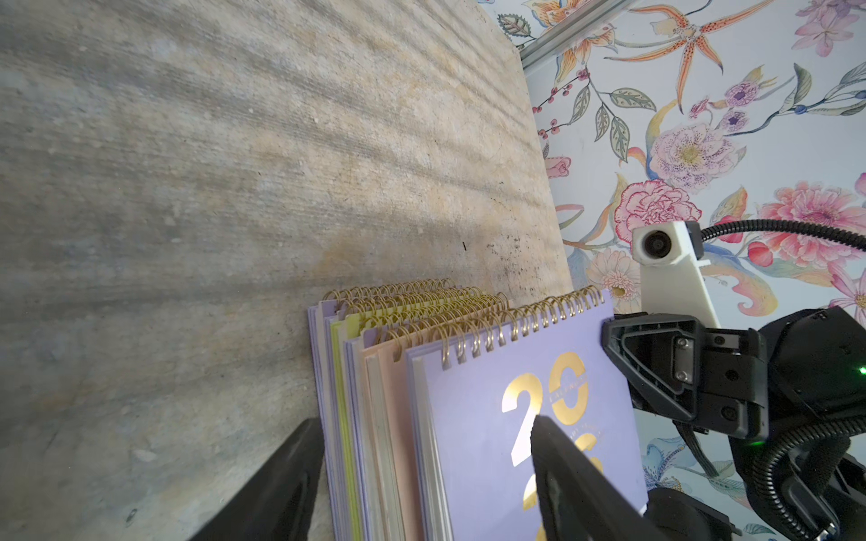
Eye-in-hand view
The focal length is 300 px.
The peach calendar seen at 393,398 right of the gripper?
Nope
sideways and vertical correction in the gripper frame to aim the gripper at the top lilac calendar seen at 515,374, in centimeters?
right by 4.4, down by 2.8
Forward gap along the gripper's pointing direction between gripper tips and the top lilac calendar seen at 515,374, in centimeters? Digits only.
5.0
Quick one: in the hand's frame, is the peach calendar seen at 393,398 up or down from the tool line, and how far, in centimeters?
down by 2.8
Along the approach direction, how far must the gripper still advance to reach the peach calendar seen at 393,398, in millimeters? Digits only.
37
